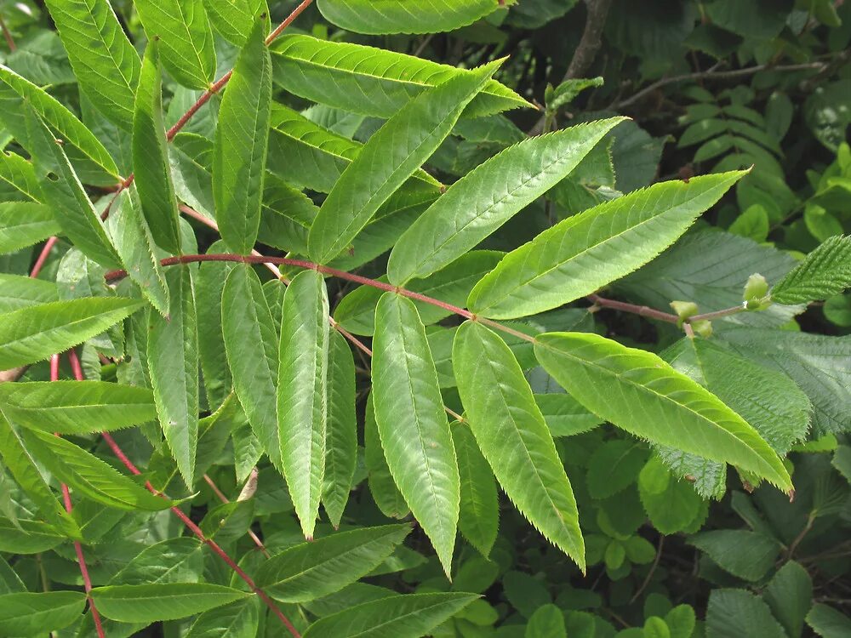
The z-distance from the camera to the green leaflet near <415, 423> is 229 millimeters.
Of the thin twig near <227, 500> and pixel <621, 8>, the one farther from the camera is pixel <621, 8>.
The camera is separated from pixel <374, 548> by 283 millimeters.
